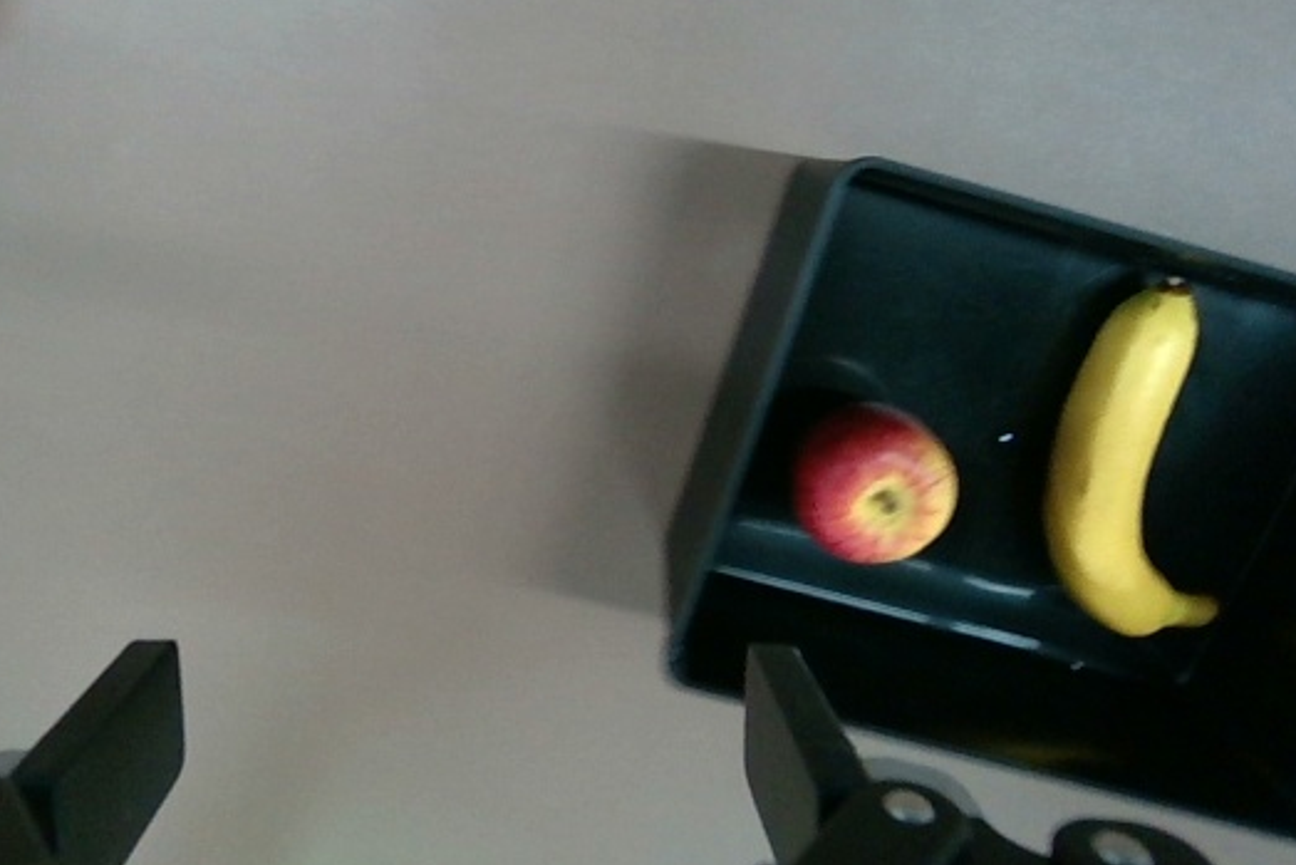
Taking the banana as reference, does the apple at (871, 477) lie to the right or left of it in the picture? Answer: left
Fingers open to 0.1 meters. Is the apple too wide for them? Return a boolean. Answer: False
